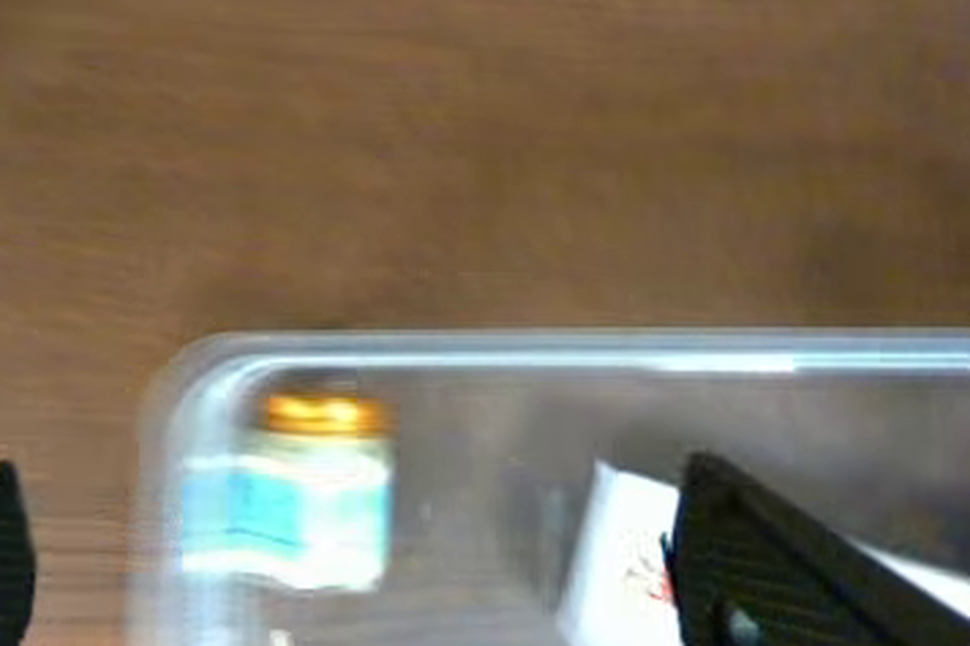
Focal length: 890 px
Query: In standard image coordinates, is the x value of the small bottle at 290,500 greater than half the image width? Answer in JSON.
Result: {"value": "no"}
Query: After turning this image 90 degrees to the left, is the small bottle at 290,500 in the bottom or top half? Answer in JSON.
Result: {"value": "bottom"}
